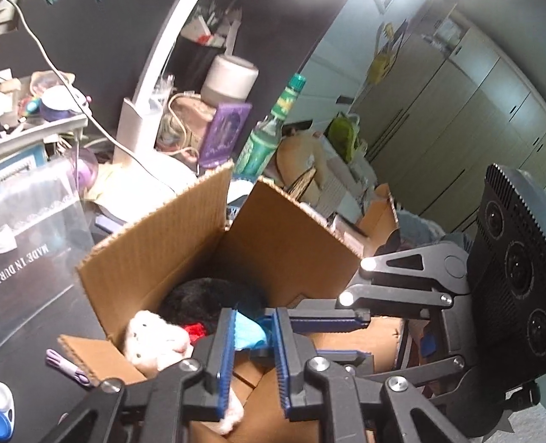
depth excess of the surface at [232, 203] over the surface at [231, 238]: 10.4 cm
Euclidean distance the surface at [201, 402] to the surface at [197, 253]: 17.5 cm
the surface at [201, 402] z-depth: 6.0 cm
